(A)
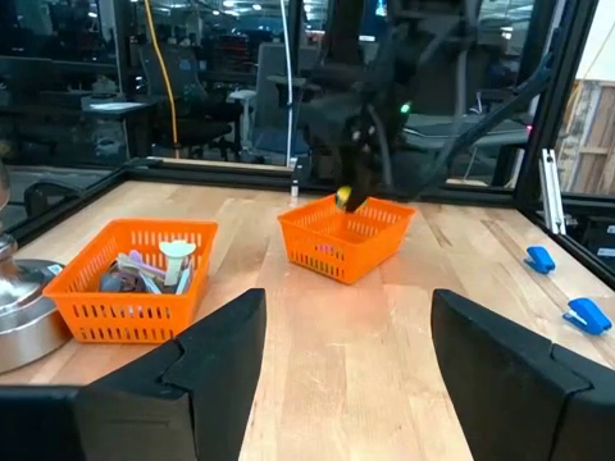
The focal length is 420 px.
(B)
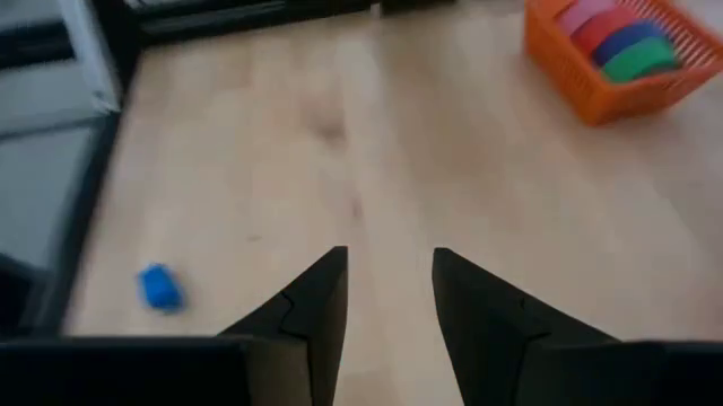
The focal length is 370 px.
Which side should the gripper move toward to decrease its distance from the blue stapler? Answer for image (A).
right

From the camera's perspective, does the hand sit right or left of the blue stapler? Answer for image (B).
right

